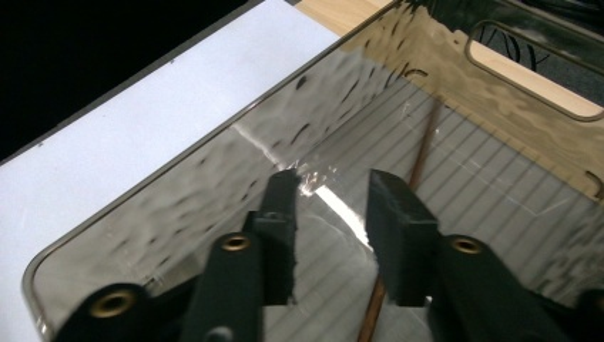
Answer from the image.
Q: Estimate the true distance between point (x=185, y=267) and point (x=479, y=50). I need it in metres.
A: They're about 0.233 m apart.
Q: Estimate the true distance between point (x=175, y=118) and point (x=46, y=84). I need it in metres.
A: They're about 0.137 m apart.
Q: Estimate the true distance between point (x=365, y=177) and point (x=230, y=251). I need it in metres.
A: They're about 0.152 m apart.
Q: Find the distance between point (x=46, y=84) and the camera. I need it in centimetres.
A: I'd estimate 27.7 cm.
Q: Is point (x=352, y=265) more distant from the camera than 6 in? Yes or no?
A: Yes.
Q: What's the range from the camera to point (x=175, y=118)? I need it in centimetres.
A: Roughly 24.9 cm.
